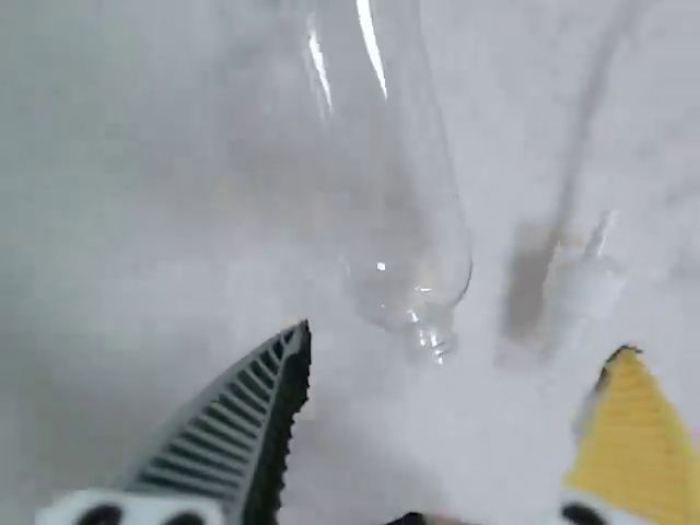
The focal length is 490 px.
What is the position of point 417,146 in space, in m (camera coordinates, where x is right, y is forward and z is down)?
(0.021, 0.162, -0.039)

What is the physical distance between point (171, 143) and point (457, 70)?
95 millimetres

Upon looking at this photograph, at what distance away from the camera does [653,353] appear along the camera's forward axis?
0.180 m

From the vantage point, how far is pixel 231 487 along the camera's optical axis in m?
0.080

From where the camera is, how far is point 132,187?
16.8cm

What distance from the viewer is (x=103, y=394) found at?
191mm

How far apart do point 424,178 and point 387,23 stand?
49 millimetres

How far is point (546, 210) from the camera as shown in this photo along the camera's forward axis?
0.167 m

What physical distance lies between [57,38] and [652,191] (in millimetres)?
197

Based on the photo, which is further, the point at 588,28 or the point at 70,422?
the point at 70,422

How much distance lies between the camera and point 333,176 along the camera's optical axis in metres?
0.166

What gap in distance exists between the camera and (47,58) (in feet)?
0.514

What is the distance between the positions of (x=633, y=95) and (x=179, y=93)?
0.470ft

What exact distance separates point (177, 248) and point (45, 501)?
0.420ft

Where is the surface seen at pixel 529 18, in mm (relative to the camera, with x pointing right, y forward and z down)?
(54, 149, -74)

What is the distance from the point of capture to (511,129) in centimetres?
15.9

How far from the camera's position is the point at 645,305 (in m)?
0.175

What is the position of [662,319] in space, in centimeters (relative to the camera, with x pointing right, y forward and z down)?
(11.0, 17.6, 2.0)

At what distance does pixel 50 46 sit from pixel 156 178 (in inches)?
1.99
